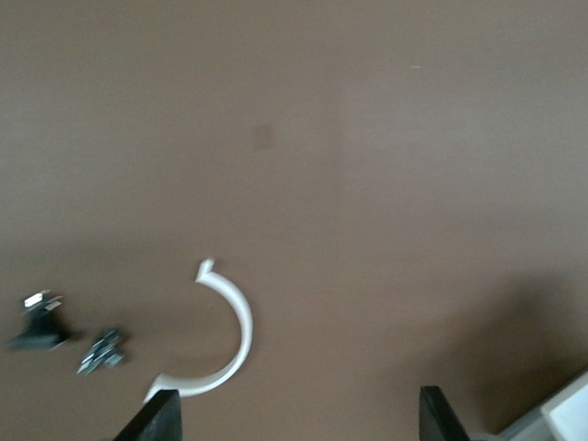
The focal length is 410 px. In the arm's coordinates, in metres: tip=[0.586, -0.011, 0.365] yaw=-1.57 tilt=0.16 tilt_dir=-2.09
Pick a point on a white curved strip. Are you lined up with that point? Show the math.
White curved strip: at (189, 386)
Spot straight below the gripper: (279, 245)
Offset right in the image ≈ -0.124 m
Offset up in the image ≈ -0.177 m
Image right, in the arm's axes = (cos(yaw), sin(yaw)) = (cos(-1.57), sin(-1.57)) = (0.001, -1.000)
Image up, in the arm's axes = (-sin(yaw), cos(yaw)) = (1.000, 0.001)
Move = offset right · image right + offset up · image up = -0.124 · (0.001, -1.000) + (-0.177) · (1.000, 0.001) = (-0.177, 0.124) m
New position = tip + move = (0.586, -0.011) + (-0.177, 0.124) = (0.409, 0.113) m
Distance to move = √((-0.177)² + 0.124²) = 0.216 m
Lined up (within 0.02 m)? 0.216 ≥ 0.02, so no
